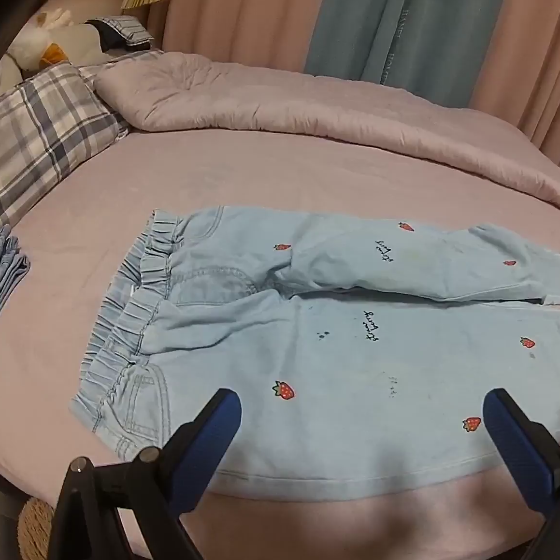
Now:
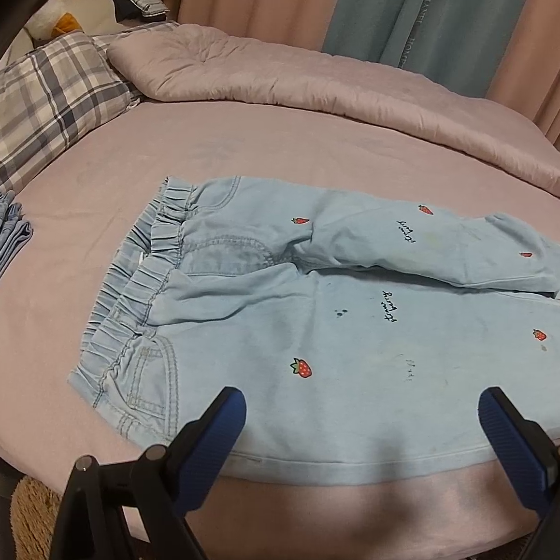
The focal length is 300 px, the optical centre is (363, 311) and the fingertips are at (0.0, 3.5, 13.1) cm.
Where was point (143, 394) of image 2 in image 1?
[138, 419]
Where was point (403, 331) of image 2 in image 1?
[386, 349]
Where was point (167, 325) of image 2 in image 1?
[159, 354]
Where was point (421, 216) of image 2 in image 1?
[400, 234]
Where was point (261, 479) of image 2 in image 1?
[251, 496]
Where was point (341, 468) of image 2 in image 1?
[329, 484]
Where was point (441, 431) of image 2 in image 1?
[429, 445]
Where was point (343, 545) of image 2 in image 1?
[335, 558]
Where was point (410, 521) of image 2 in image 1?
[402, 533]
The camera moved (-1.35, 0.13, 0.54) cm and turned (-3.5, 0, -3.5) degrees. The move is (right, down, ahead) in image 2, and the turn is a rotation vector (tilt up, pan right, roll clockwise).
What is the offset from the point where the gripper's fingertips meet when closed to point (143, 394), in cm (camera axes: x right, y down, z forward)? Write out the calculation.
In image 1: (138, 419)
Lens distortion: too large to triangulate
Depth ≈ 13.5 cm
Right of the camera ≈ -12.8 cm
Down from the camera ≈ 4.8 cm
Offset = (right, down, depth) - fingertips = (-12.8, 4.8, 13.5) - (0.0, 3.5, 13.1) = (-12.8, 1.3, 0.4) cm
Would the fingertips close on that exact spot? no
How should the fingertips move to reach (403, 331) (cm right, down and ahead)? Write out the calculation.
In image 1: (386, 349)
Lens distortion: small
Without the rotation = (386, 349) rotated by (3.5, 0, 3.5) degrees = (384, 332)
Parallax in x = 384 - 403 = -19 px
Pixels from centre = 384 - 363 = 21 px
Depth = (focal length × move right - pixels from centre × move ahead) / parallax = (300 × (-1.35) - 21 × 0.54) / (-19) = (-405 - 11.34) / (-19) = -416.34 / (-19) = 21.9 cm
Right of the camera = (x - centre x) × depth / focal length = (403 - 363) × 21.9 / 300 = 2.9 cm
Down from the camera = (y - centre y) × depth / focal length = (331 - 311) × 21.9 / 300 = 1.5 cm
Offset = (right, down, depth) - fingertips = (2.9, 1.5, 21.9) - (0.0, 3.5, 13.1) = (2.9, -2.0, 8.8) cm
Would the fingertips close on that exact spot? no
